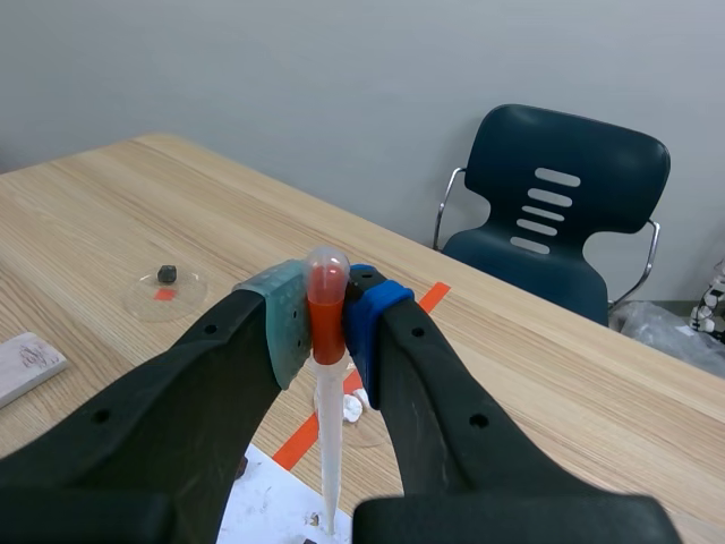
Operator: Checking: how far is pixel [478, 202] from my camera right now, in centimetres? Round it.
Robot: 128 centimetres.
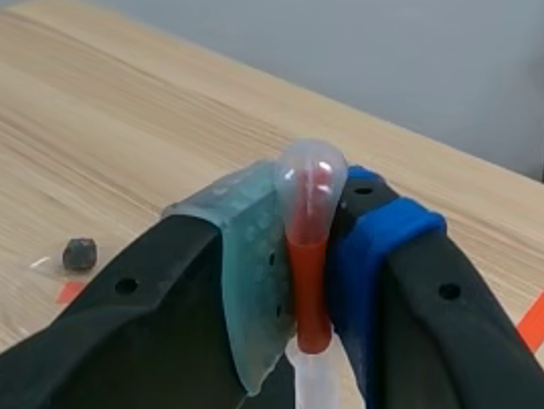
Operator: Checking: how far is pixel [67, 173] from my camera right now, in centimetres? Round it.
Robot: 64 centimetres.
